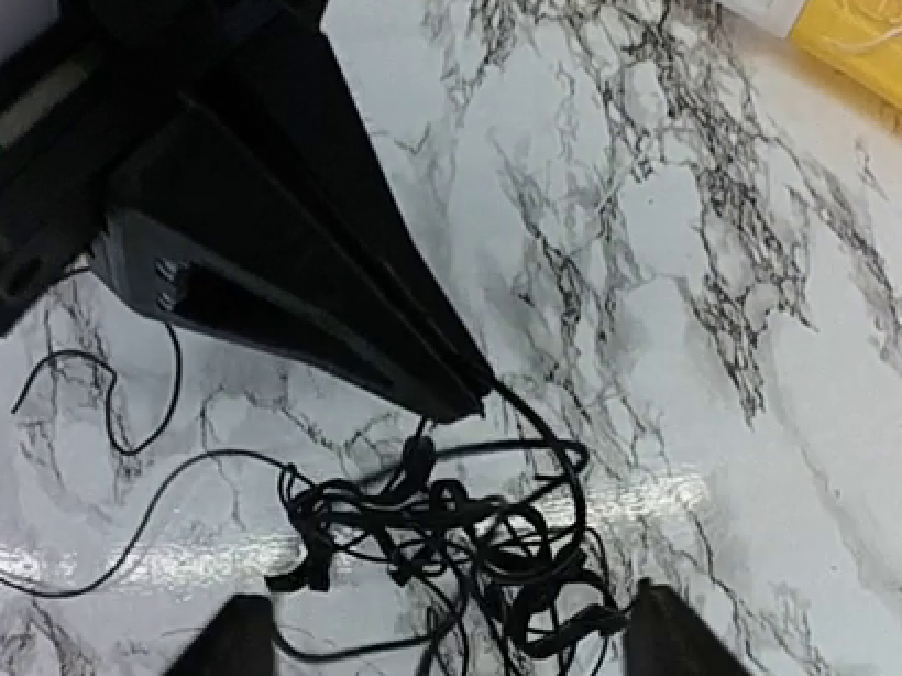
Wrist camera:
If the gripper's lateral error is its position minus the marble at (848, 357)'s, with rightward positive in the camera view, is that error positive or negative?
Negative
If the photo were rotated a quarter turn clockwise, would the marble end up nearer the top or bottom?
Bottom
